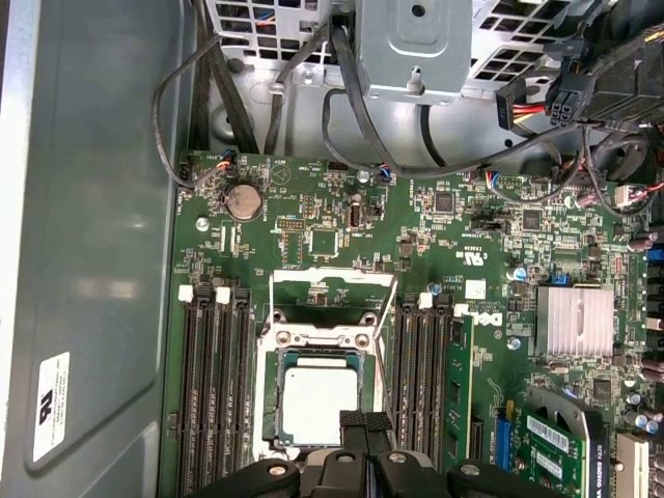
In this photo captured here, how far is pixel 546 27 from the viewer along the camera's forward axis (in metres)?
0.210

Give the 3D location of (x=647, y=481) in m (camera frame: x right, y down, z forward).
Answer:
(0.191, 0.137, 0.246)

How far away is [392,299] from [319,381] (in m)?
0.066

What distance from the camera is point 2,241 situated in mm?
103

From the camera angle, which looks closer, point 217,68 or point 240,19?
point 240,19

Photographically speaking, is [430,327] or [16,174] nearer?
[16,174]

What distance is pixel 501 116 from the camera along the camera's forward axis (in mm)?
230

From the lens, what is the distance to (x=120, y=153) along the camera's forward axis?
0.170m

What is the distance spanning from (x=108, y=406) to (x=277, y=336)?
9.3 cm

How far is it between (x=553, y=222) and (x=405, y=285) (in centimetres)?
10.6

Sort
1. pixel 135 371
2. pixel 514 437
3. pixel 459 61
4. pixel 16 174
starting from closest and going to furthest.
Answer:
pixel 16 174 < pixel 459 61 < pixel 135 371 < pixel 514 437

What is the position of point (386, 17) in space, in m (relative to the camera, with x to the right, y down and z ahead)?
(0.023, -0.101, 0.173)

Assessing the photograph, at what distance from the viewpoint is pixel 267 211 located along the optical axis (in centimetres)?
24.7

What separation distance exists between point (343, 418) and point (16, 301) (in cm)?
10.4

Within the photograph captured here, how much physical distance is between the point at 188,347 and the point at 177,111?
0.137 m

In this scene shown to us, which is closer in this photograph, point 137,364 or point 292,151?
point 137,364

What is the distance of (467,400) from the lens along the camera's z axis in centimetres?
22.0

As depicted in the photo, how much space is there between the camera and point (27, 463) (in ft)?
0.392

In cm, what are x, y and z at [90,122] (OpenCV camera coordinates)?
(-8.5, -4.6, 14.3)

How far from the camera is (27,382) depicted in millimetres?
117

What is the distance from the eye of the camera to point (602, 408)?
261 millimetres

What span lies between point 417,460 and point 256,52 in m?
0.238

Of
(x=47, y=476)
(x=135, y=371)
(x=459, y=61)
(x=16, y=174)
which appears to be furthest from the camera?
(x=135, y=371)
